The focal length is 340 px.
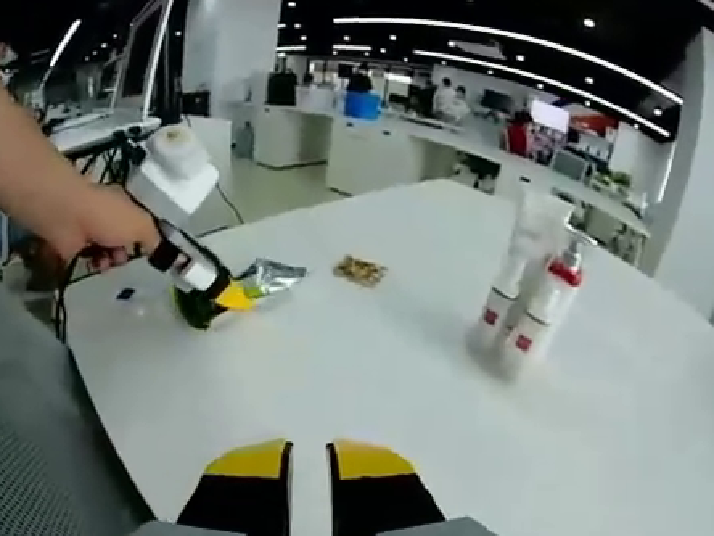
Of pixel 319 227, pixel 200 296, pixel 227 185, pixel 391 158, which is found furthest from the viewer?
pixel 391 158

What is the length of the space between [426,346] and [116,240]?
32.5cm

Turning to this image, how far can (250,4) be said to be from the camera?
336.7 centimetres

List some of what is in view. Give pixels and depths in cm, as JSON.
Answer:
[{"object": "sachet", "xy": [262, 280], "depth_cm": 37.6}]

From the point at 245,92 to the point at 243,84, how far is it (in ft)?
0.392

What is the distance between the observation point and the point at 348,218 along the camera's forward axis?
0.653 metres

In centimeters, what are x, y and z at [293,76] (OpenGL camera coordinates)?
(-63.9, 216.8, -335.5)

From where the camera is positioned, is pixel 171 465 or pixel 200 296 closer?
pixel 171 465

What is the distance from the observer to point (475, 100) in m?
4.830

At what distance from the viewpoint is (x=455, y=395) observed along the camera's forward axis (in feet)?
1.012

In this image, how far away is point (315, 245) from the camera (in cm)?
53.3

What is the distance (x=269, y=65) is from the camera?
396.5 cm

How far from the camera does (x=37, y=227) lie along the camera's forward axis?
0.585 ft

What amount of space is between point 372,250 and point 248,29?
4541 mm

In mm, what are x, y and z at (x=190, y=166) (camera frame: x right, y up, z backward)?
(-131, 84, -243)

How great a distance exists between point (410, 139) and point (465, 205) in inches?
75.79

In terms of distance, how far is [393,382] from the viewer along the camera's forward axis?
311 millimetres

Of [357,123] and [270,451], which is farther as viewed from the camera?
[357,123]
